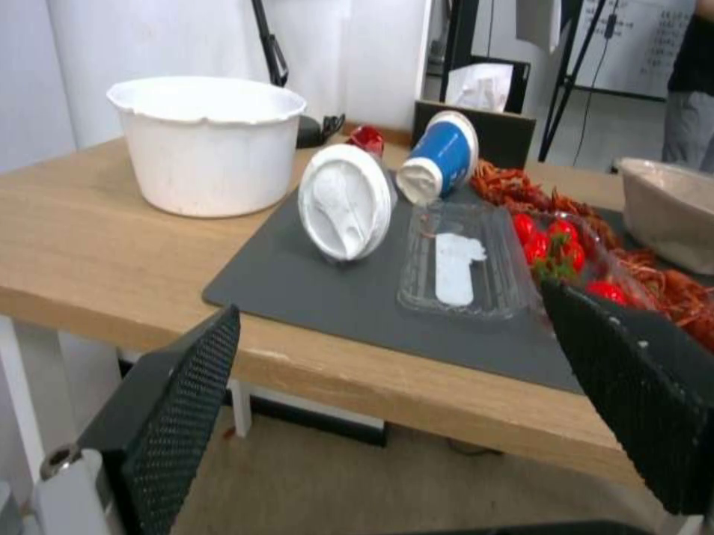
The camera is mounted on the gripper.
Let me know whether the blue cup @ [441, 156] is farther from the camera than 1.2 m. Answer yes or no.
No
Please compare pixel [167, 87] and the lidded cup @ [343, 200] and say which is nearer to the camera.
The lidded cup @ [343, 200]
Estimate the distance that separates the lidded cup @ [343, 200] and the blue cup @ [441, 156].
0.212 m
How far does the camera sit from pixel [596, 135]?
2.556 m
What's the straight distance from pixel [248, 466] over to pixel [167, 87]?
0.860 m
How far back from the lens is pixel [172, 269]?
0.339 m
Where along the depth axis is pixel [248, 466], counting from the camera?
1.084 m
